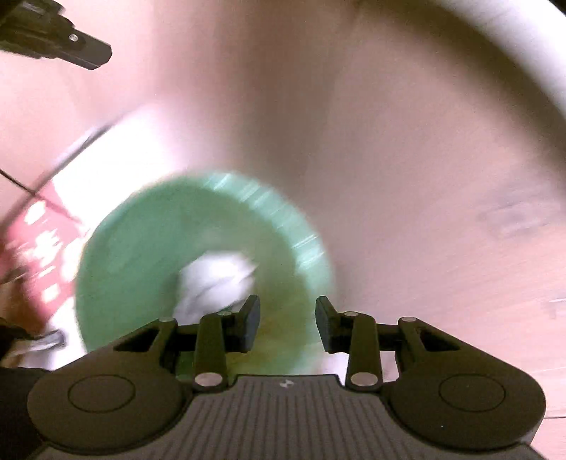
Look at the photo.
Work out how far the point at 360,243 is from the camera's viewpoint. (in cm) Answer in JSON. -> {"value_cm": 19.7}
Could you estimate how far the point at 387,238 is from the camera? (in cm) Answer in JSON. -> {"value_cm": 18.4}
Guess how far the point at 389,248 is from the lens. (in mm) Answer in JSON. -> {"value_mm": 185}
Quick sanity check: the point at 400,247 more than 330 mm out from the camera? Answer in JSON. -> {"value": false}
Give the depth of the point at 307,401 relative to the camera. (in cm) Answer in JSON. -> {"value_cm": 4.8}
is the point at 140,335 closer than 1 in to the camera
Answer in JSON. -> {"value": false}
